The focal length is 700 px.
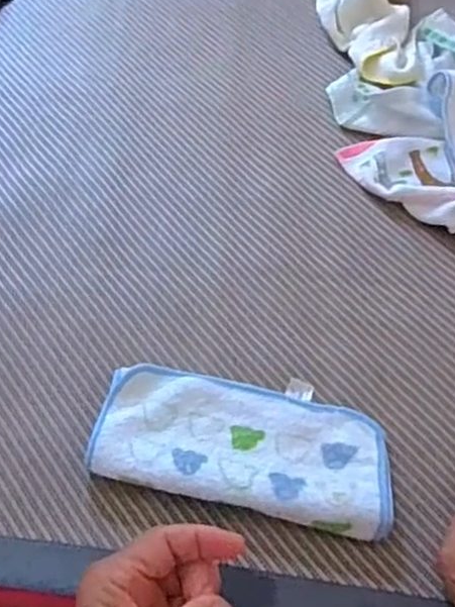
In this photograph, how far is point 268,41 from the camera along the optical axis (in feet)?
3.28

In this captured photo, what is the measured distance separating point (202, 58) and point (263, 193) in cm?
27.2

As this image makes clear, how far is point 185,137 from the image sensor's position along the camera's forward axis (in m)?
0.91

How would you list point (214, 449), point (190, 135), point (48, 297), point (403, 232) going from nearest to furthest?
point (214, 449) → point (48, 297) → point (403, 232) → point (190, 135)

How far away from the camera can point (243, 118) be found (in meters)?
0.92

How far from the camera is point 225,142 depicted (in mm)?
901

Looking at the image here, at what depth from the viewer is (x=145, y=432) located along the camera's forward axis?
629 millimetres

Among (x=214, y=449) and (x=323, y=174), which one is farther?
(x=323, y=174)

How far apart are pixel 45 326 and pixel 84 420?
117 mm

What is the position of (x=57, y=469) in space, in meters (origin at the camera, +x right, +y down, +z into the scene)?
(-0.155, 0.149, 0.626)

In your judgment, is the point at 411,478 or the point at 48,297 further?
the point at 48,297

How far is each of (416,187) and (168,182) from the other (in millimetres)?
288

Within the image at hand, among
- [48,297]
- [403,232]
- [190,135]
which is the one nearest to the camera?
[48,297]

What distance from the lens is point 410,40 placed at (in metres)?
0.98

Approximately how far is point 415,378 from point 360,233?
18.0 centimetres

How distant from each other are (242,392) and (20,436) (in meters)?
0.21

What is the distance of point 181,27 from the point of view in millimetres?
1012

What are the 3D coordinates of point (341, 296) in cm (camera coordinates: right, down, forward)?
(11.9, -0.9, 77.2)

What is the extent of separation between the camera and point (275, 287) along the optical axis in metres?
0.77

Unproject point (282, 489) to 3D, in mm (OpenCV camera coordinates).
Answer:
(44, 154, 603)

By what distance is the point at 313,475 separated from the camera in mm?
627

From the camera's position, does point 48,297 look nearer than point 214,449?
No

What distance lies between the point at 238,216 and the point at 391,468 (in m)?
0.33
